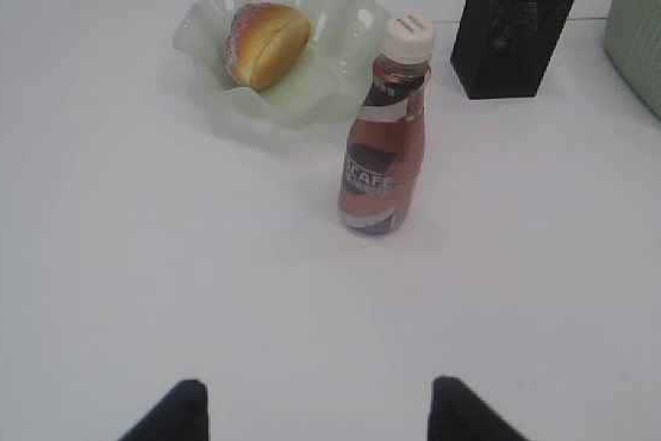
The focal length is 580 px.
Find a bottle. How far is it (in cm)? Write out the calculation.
Position in the image: (386, 140)
Edge pixels: (356, 120), (424, 129)
Size in the image = sqrt((424 - 356)^2 + (129 - 120)^2) = 69 px
Actual size: about 4.5 cm
Distance from the camera = focal length * actual size / size in the image = 580 * 4.5 / 69 = 37.8 cm
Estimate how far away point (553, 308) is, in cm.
41.7
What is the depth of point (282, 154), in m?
0.496
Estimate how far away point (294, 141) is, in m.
0.508
